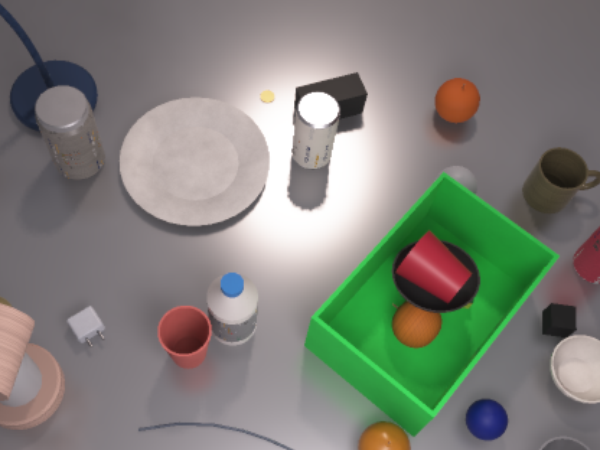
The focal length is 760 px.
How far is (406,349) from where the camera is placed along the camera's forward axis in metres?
1.10

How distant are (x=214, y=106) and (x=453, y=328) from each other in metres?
0.53

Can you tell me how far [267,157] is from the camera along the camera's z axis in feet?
4.00

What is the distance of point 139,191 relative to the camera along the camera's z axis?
117.6 centimetres

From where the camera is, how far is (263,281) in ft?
3.73

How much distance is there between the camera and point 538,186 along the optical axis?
3.892 ft

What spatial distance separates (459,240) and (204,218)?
1.306 ft

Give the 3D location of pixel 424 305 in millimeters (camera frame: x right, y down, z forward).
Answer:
(174, 112, 1056)

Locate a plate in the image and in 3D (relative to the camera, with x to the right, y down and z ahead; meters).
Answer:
(195,162), at (-0.167, -0.100, 1.217)

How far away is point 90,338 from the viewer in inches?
42.22

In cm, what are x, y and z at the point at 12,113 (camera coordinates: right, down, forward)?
(-46.9, -18.2, 123.9)

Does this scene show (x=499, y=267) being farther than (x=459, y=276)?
Yes

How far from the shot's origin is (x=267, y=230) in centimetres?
117.6

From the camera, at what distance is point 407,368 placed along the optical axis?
108.7cm

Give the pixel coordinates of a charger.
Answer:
(85, 325)

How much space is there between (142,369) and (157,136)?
15.26 inches

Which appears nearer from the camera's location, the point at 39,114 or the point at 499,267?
the point at 39,114

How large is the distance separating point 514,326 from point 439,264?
0.20m
